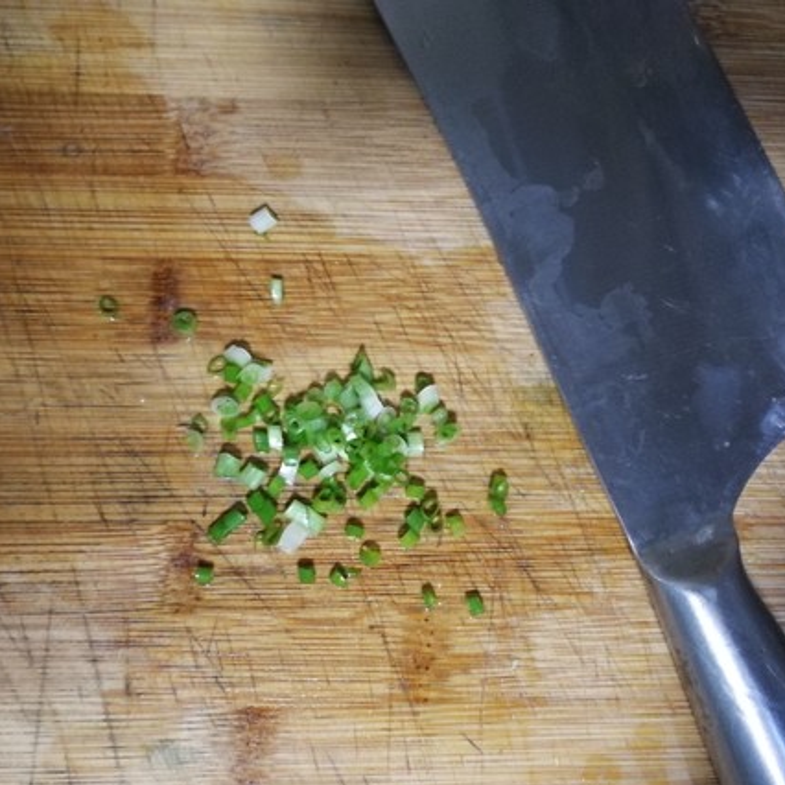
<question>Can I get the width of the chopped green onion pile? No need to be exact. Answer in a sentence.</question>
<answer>From the image, the width of the chopped green onion pile is estimated at 10 cm.</answer>
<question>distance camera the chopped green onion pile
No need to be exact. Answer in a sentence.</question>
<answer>Relative to the camera, the chopped green onion pile sits at a depth of 53 cm.</answer>
